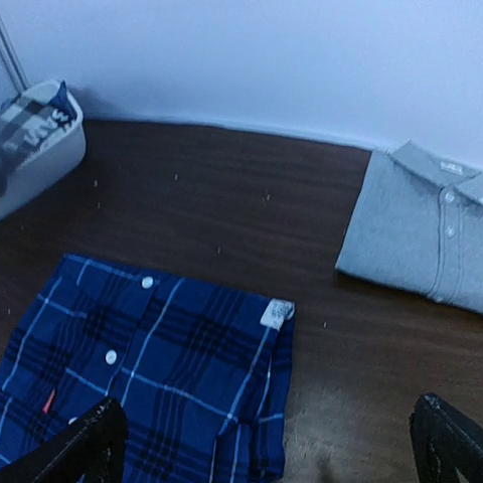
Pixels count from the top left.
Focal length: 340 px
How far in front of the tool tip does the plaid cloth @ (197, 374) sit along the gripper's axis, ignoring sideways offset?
14.4 cm

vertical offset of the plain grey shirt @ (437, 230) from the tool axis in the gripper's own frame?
4.4 cm down

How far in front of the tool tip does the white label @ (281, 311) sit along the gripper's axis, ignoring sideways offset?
20.1 cm

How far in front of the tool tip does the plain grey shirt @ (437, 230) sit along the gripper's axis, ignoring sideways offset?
26.1 cm

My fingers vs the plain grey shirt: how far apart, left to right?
19.0 cm right

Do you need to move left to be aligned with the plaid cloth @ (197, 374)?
yes

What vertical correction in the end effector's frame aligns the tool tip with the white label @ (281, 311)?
10.2 cm down

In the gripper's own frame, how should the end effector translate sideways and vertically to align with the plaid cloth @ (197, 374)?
6.0 cm left, 13.1 cm down

